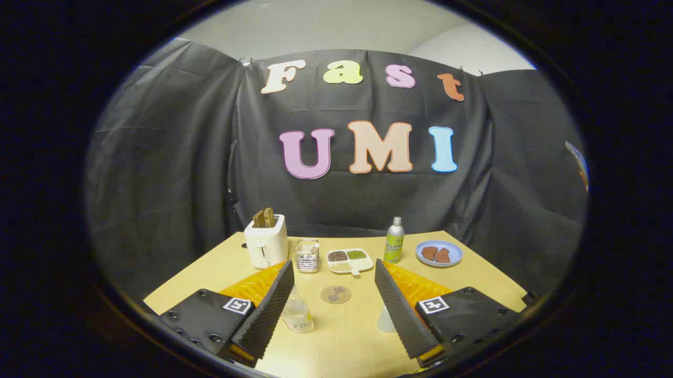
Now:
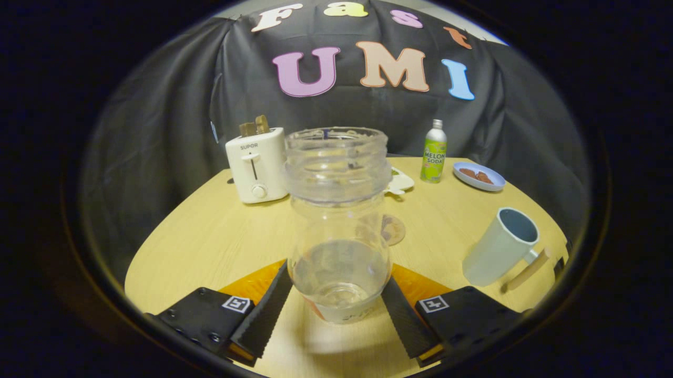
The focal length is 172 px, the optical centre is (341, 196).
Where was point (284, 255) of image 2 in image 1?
hidden
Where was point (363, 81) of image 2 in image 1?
[351, 168]
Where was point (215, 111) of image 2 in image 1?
[232, 180]
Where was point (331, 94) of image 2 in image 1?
[326, 178]
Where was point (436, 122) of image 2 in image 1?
[395, 219]
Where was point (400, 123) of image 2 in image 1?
[384, 202]
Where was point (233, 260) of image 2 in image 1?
hidden
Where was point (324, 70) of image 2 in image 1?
[320, 154]
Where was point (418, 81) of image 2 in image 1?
[402, 161]
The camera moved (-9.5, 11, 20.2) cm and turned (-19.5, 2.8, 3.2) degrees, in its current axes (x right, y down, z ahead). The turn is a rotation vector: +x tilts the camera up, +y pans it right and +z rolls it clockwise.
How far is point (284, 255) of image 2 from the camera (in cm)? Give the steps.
Match in image 1: hidden, so can't triangulate
Depth by eye ≈ 22.6 cm
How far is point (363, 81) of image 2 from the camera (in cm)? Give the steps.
Match in image 1: (351, 168)
Lens distortion: too large to triangulate
Depth by eye ≈ 59.3 cm
